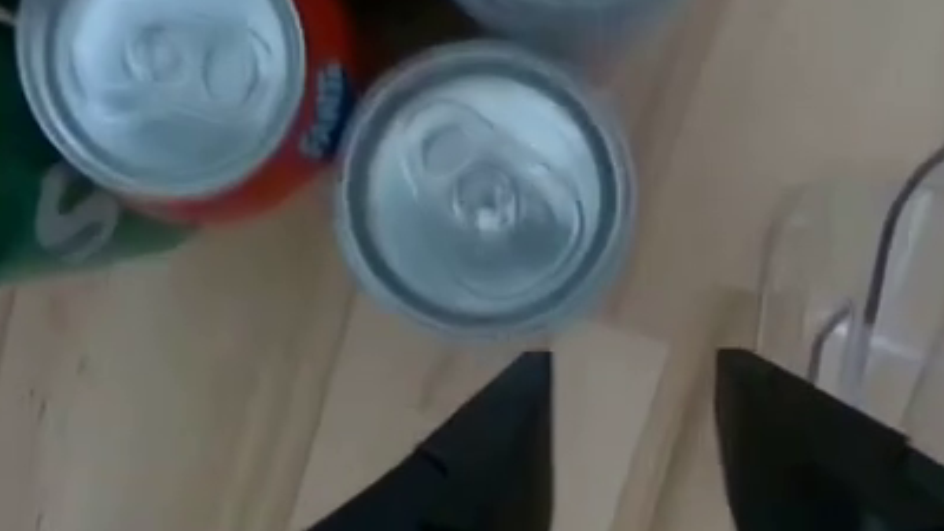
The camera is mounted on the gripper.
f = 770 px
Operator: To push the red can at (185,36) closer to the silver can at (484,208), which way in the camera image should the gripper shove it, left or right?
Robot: right
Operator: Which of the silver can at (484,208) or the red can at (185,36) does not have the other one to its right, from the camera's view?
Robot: the silver can
